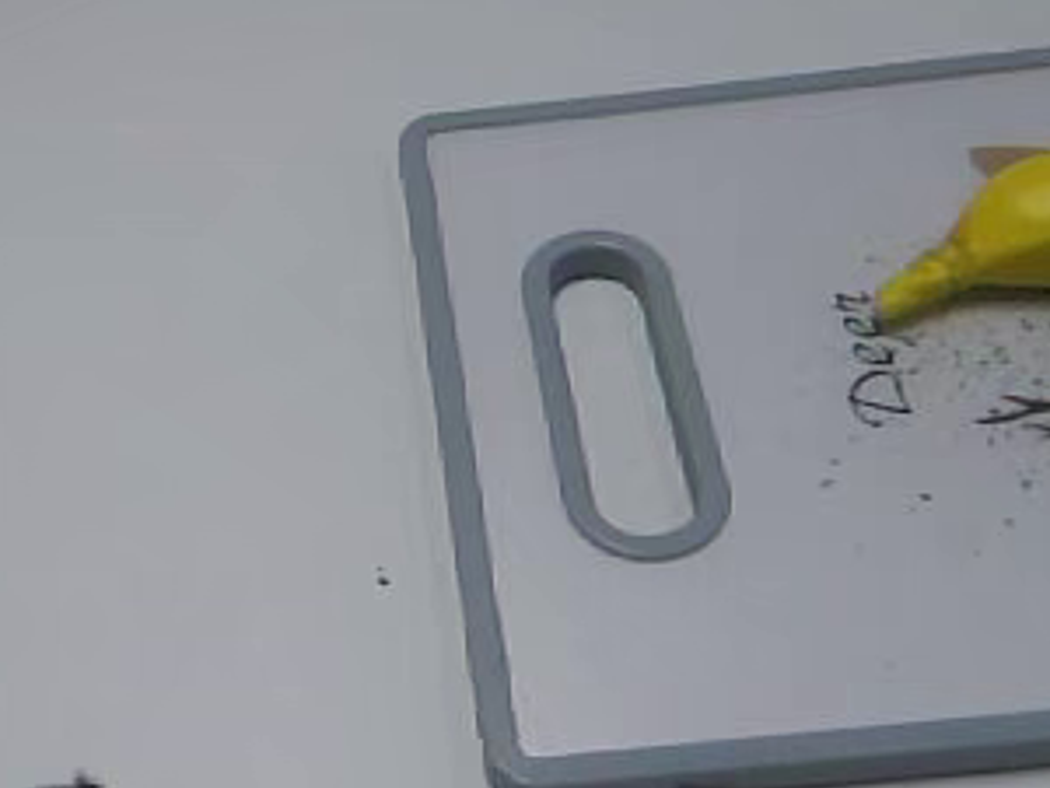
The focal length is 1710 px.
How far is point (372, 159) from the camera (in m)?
0.505
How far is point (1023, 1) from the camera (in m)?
0.526
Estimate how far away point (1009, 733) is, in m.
0.368
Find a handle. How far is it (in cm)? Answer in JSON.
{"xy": [596, 253], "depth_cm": 46.8}
